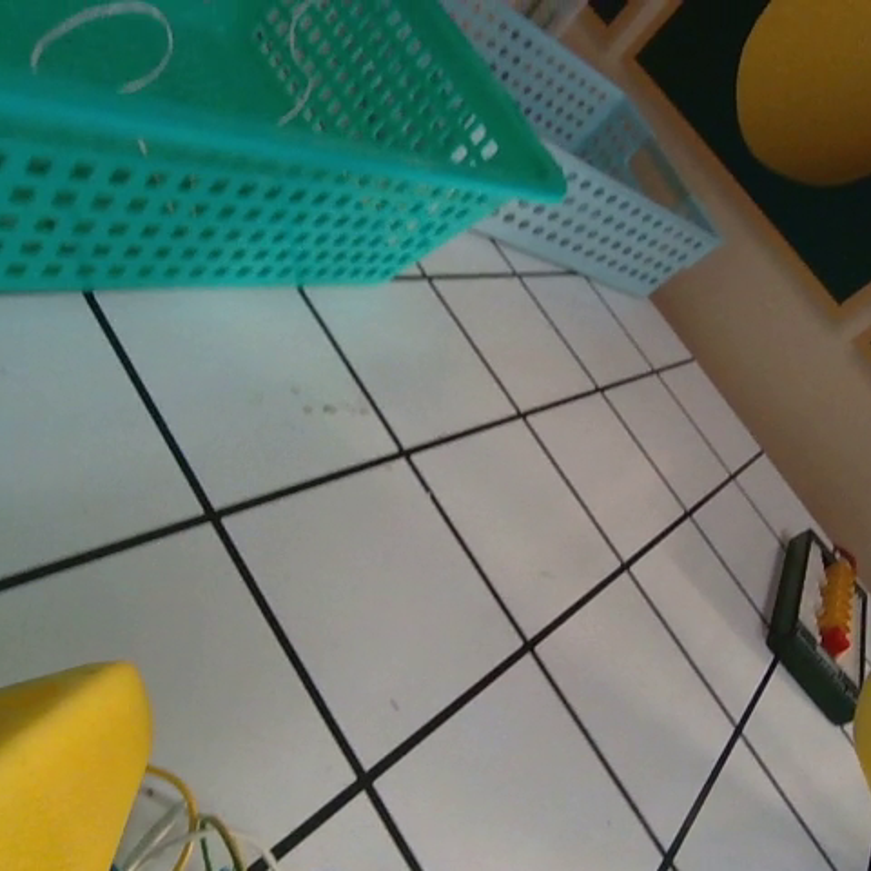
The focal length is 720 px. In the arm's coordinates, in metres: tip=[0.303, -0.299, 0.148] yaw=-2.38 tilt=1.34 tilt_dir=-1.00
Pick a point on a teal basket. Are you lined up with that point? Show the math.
Teal basket: pixel (394, 158)
Spot straight below the gripper: below the image
Error right in the image ≈ -0.022 m
Error up in the image ≈ 0.194 m
Image right, in the arm's axes = (cos(yaw), sin(yaw)) = (cos(-2.38), sin(-2.38)) = (-0.724, -0.690)
Image up, in the arm's axes = (-sin(yaw), cos(yaw)) = (0.690, -0.724)
Move = error right × image right + error up × image up = -0.022 × (-0.724, -0.690) + 0.194 × (0.690, -0.724) = (0.150, -0.125) m
Target = tip + move = (0.303, -0.299) + (0.150, -0.125) = (0.453, -0.424) m
Length of the move = √(0.150² + (-0.125)²) = 0.195 m
Lined up (within 0.02 m)? 0.195 ≥ 0.02, so no
